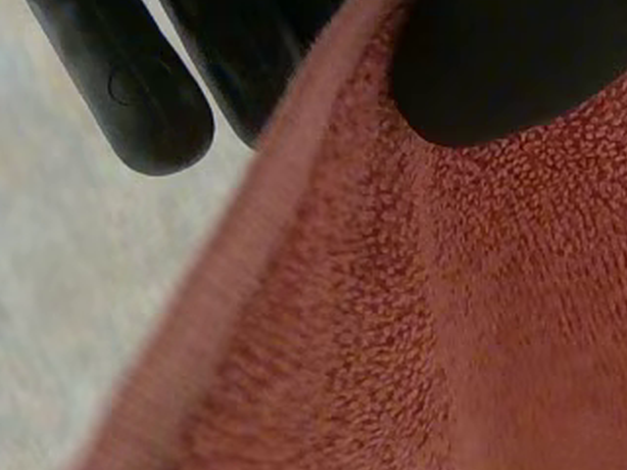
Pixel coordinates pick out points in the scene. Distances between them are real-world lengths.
Point (191, 214) lies at a distance from point (34, 30) of about 227 millimeters.
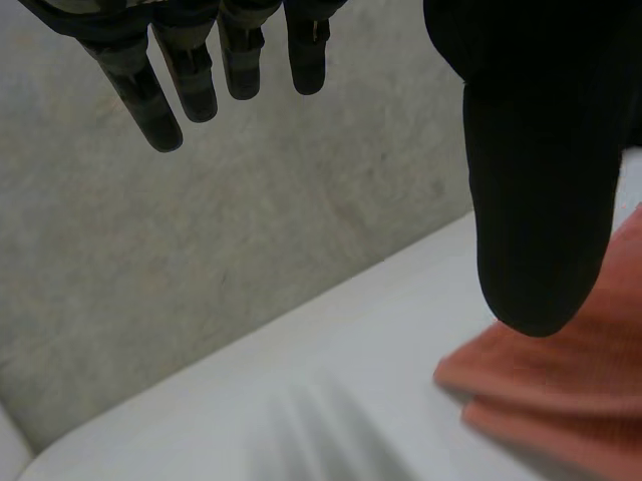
Point (131, 177) lies at a distance from point (105, 234) of about 95 millimeters.
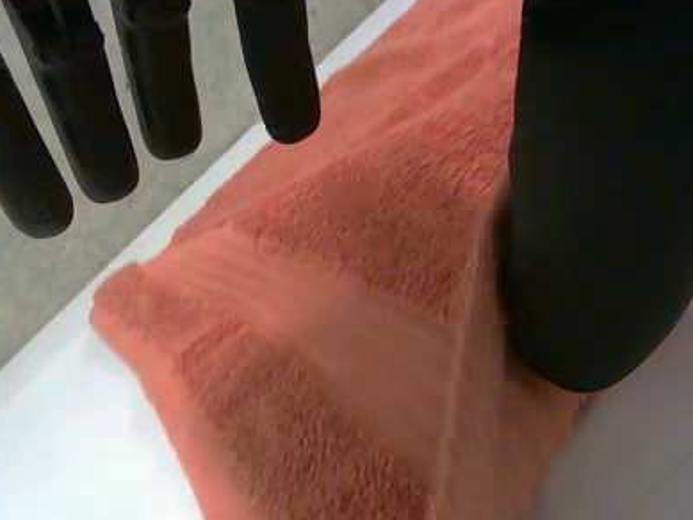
Point (182, 198) lies at a distance from point (54, 365) of about 204 millimeters.
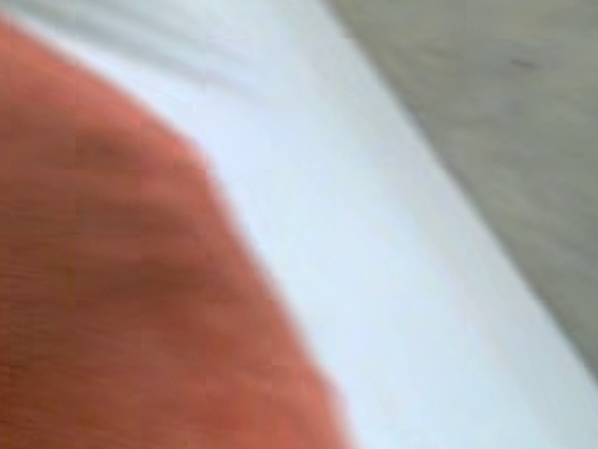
Point (474, 396) lies at a distance from point (211, 84) of about 208 millimeters.
